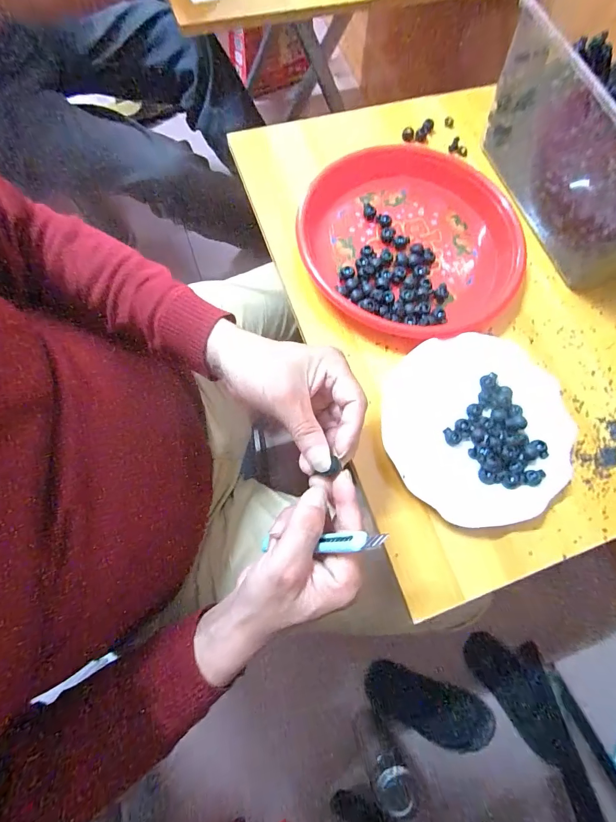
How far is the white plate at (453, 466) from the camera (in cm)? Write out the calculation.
Endpoints: (380, 430), (577, 430)
Physical span ≈ 19.7 cm
Span in pixels = 577 - 380 = 197 px
Focal length ≈ 370 px
Distance = focal length · physical span / span in pixels = 370 · 19.7 / 197 = 37.0 cm
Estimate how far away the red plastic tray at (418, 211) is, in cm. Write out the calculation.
Endpoints: (297, 243), (526, 243)
Physical span ≈ 26.5 cm
Span in pixels = 526 - 297 = 229 px
Distance = focal length · physical span / span in pixels = 370 · 26.5 / 229 = 42.8 cm
